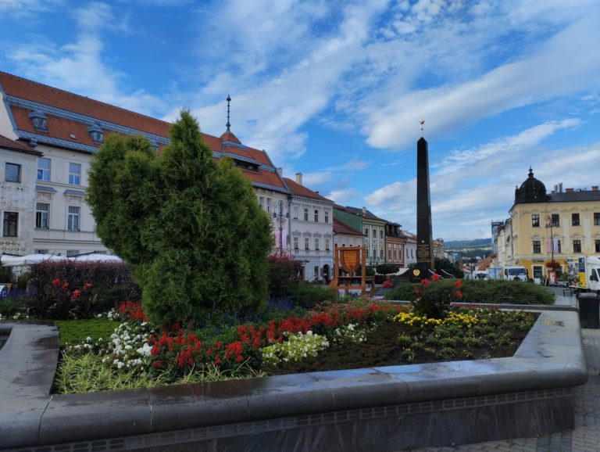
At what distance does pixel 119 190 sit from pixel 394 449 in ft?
19.5

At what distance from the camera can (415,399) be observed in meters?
4.32

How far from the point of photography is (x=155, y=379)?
16.4 feet

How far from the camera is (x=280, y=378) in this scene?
4.48 metres

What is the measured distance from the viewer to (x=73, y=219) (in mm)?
34750

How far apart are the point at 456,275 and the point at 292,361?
45.7m

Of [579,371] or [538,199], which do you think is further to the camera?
[538,199]

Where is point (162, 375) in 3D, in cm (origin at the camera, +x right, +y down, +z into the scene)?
(-147, 160, 502)

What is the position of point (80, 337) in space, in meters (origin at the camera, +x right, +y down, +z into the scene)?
(-3.58, 1.81, 7.65)

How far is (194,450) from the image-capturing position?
3.68 m

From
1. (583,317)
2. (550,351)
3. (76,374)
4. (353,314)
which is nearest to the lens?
(76,374)

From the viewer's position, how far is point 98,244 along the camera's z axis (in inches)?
1415

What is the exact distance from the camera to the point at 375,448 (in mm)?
4254

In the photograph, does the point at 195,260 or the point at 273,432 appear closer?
the point at 273,432

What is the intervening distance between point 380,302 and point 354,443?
8.64 m

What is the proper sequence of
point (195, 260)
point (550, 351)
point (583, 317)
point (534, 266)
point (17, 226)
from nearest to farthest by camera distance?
1. point (550, 351)
2. point (195, 260)
3. point (583, 317)
4. point (17, 226)
5. point (534, 266)

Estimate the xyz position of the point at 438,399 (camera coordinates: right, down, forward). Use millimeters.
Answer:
(1309, 1641, 4441)

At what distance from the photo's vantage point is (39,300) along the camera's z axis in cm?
1048

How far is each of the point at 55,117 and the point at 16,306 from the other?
28563 mm

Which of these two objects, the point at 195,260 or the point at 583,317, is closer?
the point at 195,260

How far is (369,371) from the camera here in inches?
189

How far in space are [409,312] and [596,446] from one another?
4.90 metres

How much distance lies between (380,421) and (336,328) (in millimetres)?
3725
